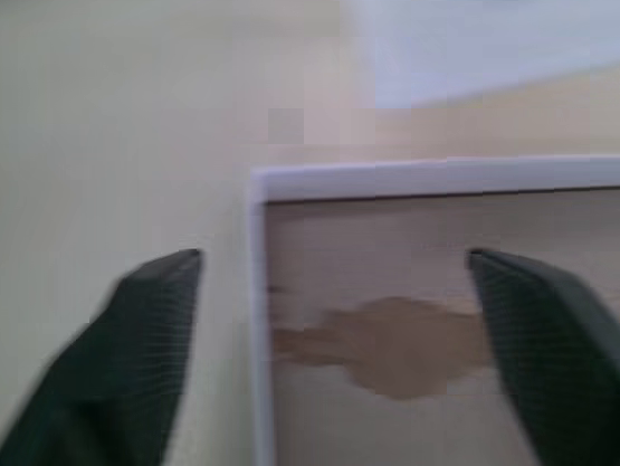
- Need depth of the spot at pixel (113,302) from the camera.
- 6.9 cm
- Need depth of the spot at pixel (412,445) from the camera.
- 12.3 cm
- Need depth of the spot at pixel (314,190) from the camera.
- 14.9 cm
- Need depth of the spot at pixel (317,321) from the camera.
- 13.3 cm
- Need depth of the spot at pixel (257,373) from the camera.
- 12.3 cm
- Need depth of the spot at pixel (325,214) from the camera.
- 14.7 cm
